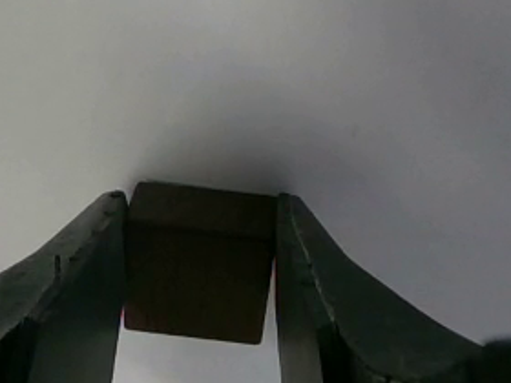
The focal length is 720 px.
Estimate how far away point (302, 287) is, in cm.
9.4
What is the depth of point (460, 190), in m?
0.14
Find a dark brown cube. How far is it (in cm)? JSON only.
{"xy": [201, 243], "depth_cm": 14.0}
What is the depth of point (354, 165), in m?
0.14
